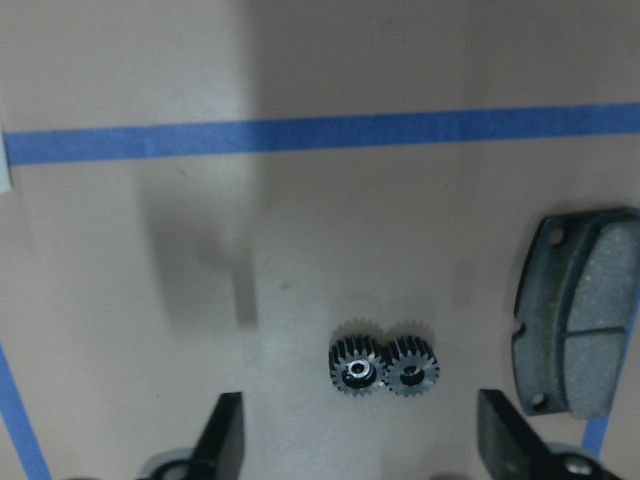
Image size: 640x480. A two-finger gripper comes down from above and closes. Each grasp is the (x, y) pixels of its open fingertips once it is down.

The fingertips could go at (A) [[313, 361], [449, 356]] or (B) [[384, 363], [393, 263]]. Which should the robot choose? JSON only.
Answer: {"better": "A", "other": "finger_hits_object"}

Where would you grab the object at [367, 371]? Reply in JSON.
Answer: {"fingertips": [[379, 406], [385, 315]]}

